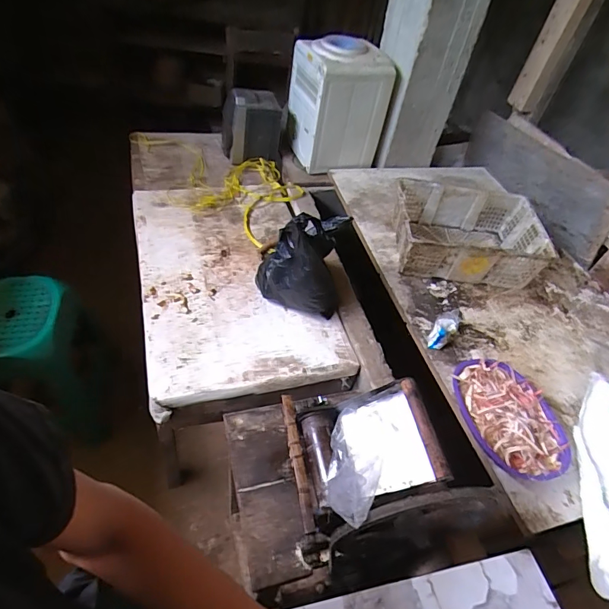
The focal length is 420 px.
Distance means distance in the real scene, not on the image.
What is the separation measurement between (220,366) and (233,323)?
0.15 meters

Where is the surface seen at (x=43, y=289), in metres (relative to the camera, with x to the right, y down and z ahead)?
(-0.760, -0.044, 1.216)

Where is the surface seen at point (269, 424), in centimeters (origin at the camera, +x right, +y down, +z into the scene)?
(-8.0, 27.7, 96.3)

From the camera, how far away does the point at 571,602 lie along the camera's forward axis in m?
0.94

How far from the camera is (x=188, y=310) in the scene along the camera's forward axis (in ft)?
3.88

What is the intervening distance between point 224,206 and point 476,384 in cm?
106.4

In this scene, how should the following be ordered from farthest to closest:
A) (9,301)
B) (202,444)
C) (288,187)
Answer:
(288,187) → (202,444) → (9,301)

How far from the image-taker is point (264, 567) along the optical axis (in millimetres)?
782

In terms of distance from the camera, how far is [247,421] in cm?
96.3

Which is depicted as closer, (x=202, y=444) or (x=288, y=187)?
(x=202, y=444)

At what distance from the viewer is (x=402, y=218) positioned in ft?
4.31

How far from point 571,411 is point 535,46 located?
142.7cm

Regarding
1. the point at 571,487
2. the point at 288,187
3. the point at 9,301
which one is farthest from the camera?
the point at 288,187

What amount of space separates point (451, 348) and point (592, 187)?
82.8 centimetres

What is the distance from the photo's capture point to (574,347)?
1245mm

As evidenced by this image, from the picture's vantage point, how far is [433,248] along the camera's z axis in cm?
127.6

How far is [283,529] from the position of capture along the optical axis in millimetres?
824

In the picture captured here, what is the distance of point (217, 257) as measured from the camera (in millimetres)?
1372

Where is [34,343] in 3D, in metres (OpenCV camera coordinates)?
(-0.740, 0.108, 1.145)

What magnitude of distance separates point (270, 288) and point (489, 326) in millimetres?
674

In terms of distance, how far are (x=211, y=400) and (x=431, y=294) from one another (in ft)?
2.45

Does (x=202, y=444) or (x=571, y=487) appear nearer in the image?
(x=571, y=487)

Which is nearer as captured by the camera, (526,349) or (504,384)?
(504,384)
